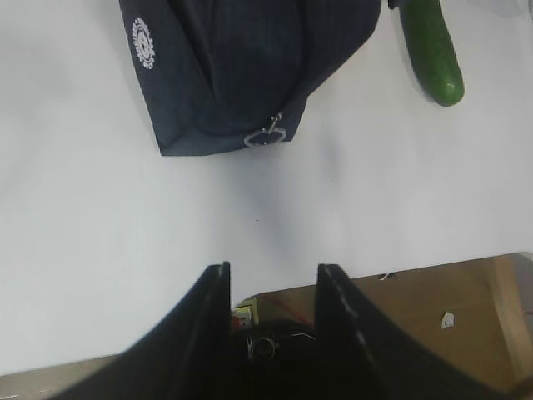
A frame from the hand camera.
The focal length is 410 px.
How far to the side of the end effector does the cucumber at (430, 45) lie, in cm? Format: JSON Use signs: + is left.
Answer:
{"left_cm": -16.7}
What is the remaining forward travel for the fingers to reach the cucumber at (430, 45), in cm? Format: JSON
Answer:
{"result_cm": 35.7}
